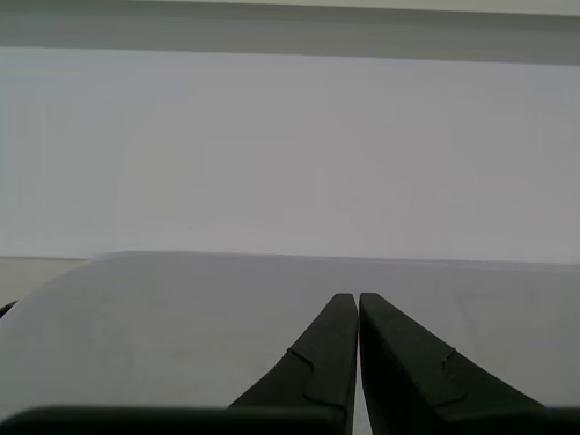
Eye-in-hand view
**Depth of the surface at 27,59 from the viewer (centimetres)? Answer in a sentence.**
Relative to the camera, the surface at 27,59 sits at a depth of 45.1 centimetres.

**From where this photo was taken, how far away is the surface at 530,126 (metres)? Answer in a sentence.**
The depth of the surface at 530,126 is 0.459 metres.

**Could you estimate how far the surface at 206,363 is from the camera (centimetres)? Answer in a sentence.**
From the lens, the surface at 206,363 is about 42.2 centimetres away.

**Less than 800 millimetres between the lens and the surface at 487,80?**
yes

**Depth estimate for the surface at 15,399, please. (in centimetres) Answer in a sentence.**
From where the picture was taken, the surface at 15,399 is about 38.9 centimetres away.

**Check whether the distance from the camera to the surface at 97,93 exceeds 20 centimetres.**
yes

